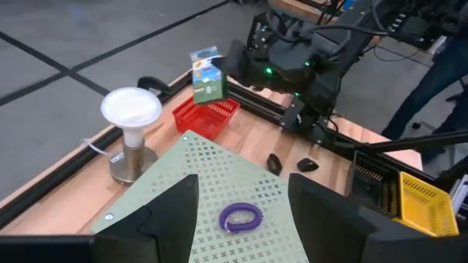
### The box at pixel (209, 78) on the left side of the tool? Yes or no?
yes

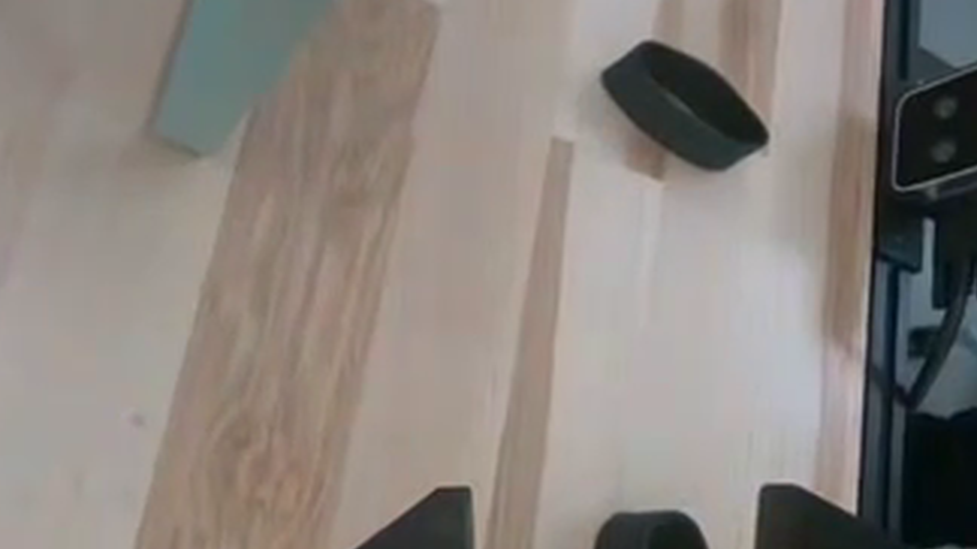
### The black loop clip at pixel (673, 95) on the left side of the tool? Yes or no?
no

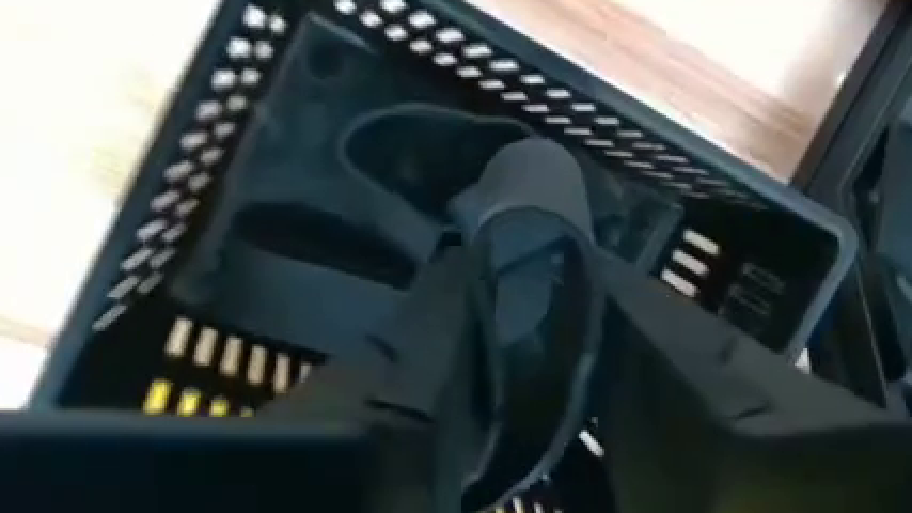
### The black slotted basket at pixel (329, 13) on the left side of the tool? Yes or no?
yes

